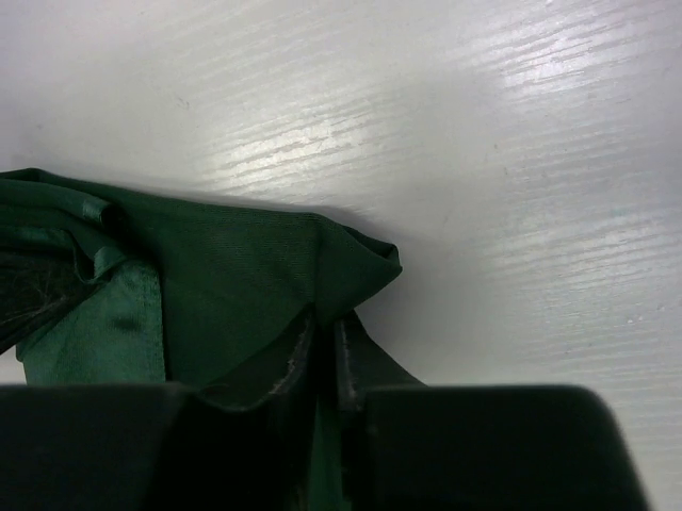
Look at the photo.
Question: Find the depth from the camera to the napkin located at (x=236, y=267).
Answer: I'd say 14.7 centimeters.

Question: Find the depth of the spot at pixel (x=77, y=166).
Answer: I'd say 15.8 centimeters.

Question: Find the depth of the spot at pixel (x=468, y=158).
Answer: I'd say 12.7 centimeters.

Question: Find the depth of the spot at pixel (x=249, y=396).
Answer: I'd say 7.4 centimeters.

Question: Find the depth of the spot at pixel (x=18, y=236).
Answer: I'd say 14.8 centimeters.

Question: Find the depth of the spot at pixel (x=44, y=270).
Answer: I'd say 14.4 centimeters.

